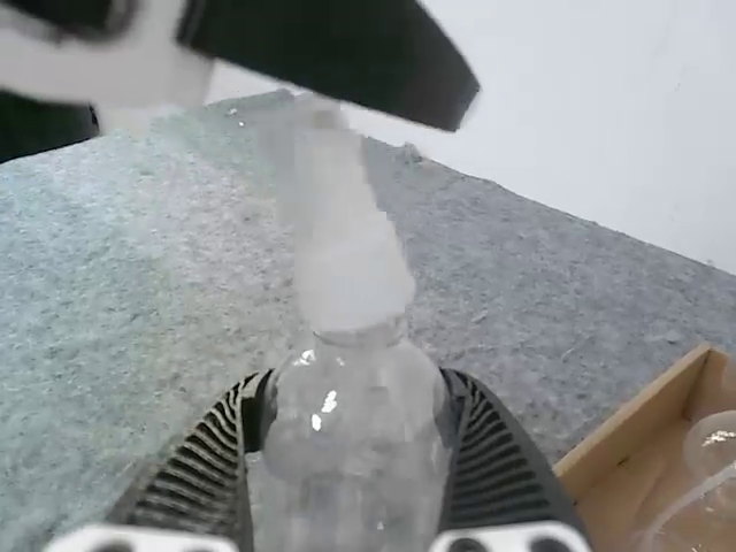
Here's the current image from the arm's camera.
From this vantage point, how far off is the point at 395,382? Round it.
0.11 m
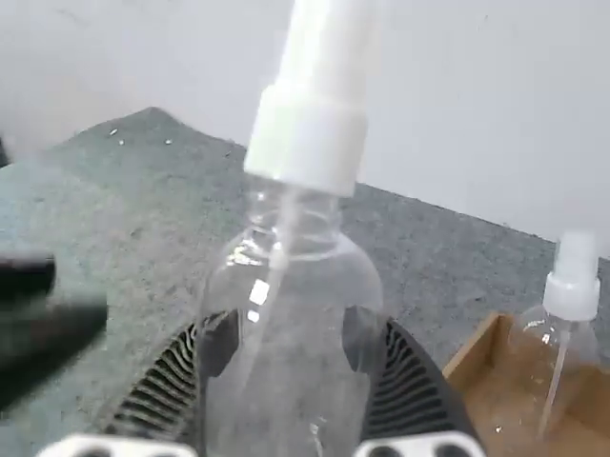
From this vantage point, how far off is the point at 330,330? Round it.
0.10 m
